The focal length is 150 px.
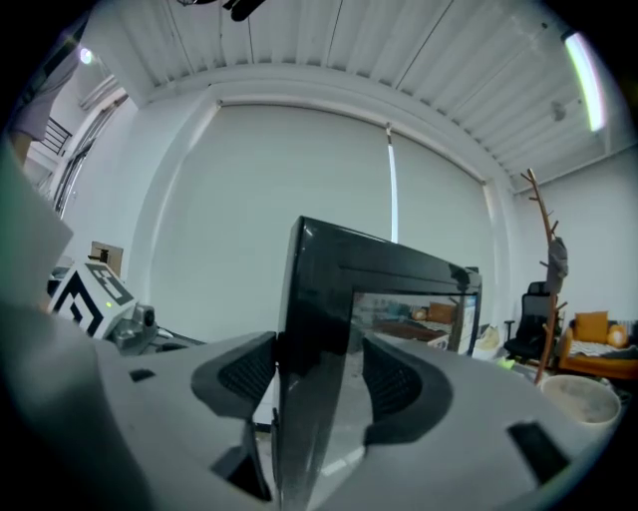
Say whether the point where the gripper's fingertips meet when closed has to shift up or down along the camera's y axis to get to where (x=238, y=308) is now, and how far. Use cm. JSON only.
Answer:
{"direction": "down", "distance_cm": 26.9}

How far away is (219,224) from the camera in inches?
34.73

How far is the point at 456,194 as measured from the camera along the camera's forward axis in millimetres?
1267

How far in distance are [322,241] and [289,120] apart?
5.092 ft

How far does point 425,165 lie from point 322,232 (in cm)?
181.5

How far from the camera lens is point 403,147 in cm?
119.9

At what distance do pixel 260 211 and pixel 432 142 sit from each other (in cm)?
193.3

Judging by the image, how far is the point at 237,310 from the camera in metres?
0.856

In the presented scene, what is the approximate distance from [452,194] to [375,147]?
3.228 feet

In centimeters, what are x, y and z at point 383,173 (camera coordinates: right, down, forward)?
(52.4, -71.3, 111.6)

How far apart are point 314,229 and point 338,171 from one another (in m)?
1.155

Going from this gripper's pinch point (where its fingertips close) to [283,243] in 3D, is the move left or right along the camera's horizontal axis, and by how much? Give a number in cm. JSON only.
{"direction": "left", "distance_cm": 23.0}

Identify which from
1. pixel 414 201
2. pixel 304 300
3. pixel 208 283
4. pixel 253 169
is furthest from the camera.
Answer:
pixel 414 201

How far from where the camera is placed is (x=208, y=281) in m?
0.840

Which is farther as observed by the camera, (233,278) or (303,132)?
(303,132)

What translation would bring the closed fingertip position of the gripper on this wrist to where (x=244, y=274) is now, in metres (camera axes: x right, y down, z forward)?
(-0.470, 0.053, 0.776)

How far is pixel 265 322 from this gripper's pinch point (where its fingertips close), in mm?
914

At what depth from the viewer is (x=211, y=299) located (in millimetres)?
833

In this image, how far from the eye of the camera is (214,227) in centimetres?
87.5

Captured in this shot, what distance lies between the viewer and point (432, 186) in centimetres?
120.3

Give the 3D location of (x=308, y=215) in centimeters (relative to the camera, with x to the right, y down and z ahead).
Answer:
(-8.2, -28.6, 98.0)

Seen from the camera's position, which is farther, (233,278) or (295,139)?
(295,139)

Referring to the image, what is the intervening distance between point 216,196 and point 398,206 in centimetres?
137.0

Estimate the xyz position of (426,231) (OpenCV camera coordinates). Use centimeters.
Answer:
(89.9, -23.1, 112.5)

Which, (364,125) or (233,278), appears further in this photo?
(364,125)

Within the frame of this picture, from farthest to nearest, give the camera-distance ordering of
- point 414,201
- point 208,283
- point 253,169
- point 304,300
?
point 414,201, point 253,169, point 208,283, point 304,300

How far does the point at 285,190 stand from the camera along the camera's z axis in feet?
3.189
